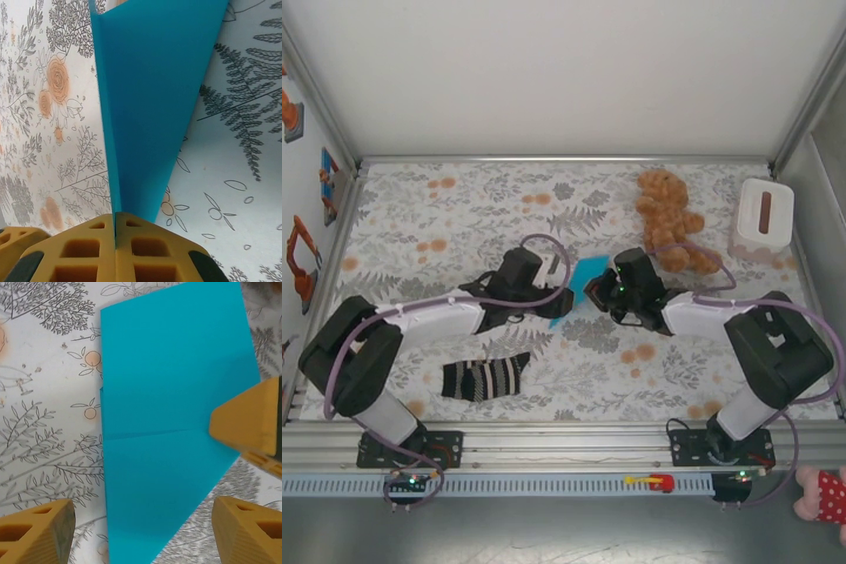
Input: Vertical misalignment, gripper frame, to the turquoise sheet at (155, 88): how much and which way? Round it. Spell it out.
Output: up by four centimetres
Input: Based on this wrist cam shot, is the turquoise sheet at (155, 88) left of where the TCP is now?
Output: no
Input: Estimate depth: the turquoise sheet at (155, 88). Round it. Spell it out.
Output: twelve centimetres
